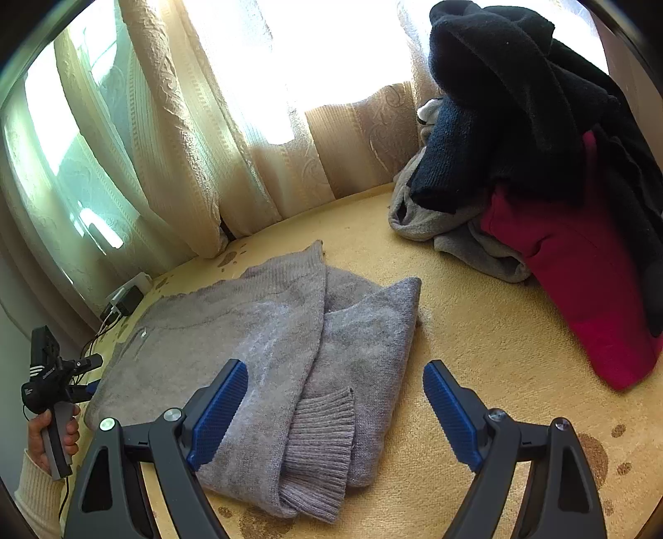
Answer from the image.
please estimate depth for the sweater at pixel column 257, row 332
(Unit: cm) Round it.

22

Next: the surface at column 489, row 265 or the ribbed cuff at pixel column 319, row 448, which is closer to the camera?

ribbed cuff at pixel column 319, row 448

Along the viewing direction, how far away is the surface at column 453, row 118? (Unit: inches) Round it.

6

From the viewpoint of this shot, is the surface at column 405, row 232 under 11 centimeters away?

No

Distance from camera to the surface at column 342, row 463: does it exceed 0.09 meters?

Yes

